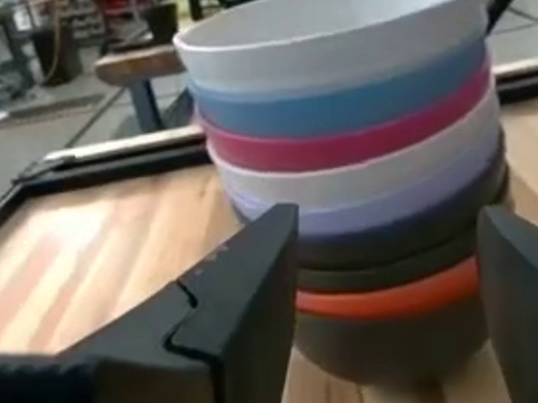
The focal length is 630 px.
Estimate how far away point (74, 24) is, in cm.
587.5
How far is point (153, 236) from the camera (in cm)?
60.7
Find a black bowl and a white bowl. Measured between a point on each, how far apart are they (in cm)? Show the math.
Black bowl: at (373, 351), depth ≈ 29.7 cm
White bowl: at (322, 37), depth ≈ 23.9 cm
Gap in the image plane ≈ 14.3 cm
Depth gap = 29.7 - 23.9 = 5.8 cm
Distance = sqrt(gap in the image plane^2 + depth gap^2) = sqrt(14.3^2 + 5.8^2) = 15.4 cm
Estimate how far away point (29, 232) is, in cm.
66.9
